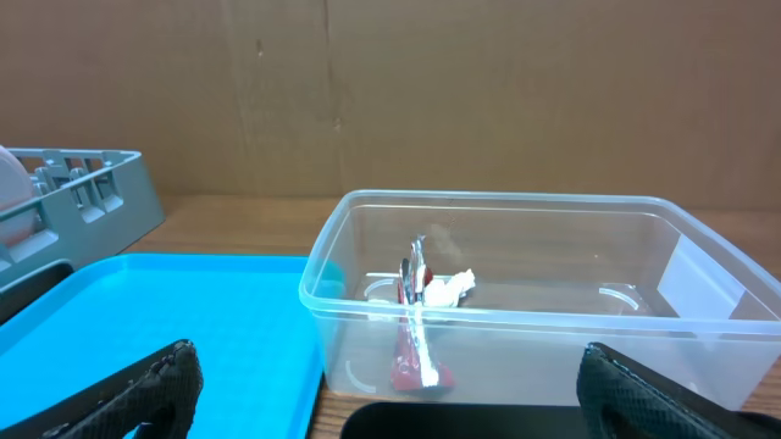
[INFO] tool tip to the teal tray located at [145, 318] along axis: 23.4 centimeters.
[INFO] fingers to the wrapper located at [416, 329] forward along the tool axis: 12.8 centimeters.
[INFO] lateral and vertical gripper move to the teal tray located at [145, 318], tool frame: Left by 23.7 centimeters, down by 17.8 centimeters.
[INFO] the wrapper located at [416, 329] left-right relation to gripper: Right.
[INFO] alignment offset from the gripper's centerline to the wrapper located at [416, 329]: Right by 1.8 centimeters, down by 9.8 centimeters.
